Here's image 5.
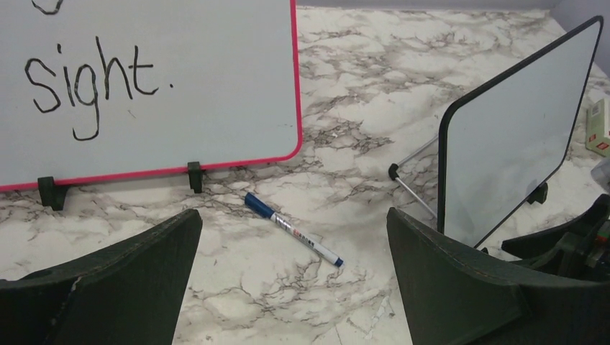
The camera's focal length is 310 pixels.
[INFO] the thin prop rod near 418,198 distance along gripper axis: 6.5 in
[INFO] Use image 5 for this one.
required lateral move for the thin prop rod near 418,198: right
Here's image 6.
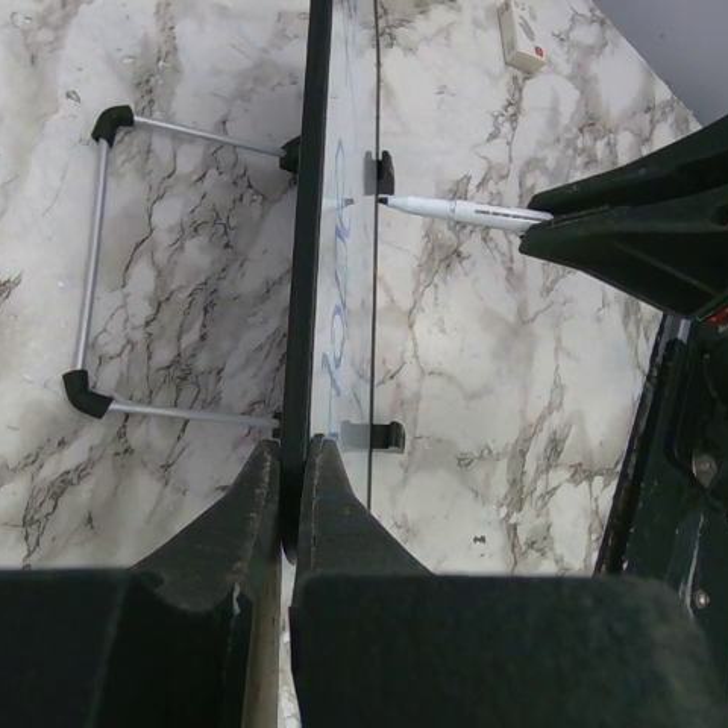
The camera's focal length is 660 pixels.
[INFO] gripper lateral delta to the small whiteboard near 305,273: right: 0.1 in
